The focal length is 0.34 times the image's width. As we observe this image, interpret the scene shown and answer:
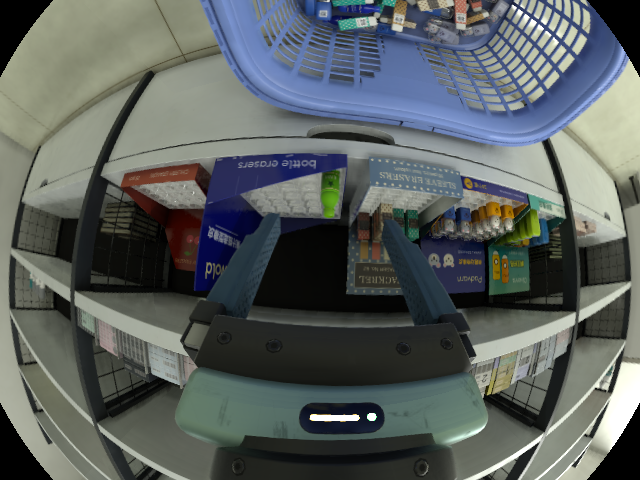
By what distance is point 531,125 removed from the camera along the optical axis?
0.174m

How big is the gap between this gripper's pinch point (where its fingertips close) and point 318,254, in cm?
36.4

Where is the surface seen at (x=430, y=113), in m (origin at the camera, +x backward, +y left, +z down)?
(-0.222, -0.143, -0.164)

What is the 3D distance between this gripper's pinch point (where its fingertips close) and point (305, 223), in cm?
27.1

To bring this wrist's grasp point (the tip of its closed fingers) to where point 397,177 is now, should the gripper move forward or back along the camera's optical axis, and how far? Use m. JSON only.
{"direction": "forward", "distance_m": 0.059}

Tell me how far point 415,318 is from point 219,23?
266mm

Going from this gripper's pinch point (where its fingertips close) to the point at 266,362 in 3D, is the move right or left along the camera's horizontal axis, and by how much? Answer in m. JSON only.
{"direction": "left", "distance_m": 0.023}

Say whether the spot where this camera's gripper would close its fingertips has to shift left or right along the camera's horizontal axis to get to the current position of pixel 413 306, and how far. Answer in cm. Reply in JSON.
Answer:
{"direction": "right", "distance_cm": 3.7}

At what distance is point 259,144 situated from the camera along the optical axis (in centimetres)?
24.2

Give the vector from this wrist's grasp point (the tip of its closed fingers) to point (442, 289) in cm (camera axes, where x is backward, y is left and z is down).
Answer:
(7.7, -5.0, 3.5)

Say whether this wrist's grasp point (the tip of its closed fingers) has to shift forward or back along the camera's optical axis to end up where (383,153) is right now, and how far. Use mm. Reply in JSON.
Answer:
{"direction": "forward", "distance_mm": 72}

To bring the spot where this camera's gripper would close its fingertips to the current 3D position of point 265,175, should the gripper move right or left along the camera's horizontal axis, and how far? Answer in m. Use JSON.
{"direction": "left", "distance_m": 0.071}

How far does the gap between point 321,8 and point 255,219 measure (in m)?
0.402

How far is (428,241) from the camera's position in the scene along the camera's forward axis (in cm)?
36.1

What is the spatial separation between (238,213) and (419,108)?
0.304m

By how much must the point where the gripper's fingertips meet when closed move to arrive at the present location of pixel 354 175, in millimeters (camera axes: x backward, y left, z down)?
(-113, -37, -76)

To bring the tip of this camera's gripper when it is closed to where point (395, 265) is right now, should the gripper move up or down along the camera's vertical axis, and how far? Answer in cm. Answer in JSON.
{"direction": "down", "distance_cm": 2.7}

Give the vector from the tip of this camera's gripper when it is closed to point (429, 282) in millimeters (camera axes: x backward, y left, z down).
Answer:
(72, -44, 32)

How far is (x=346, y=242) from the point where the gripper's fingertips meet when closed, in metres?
0.371

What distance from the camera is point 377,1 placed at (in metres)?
0.178
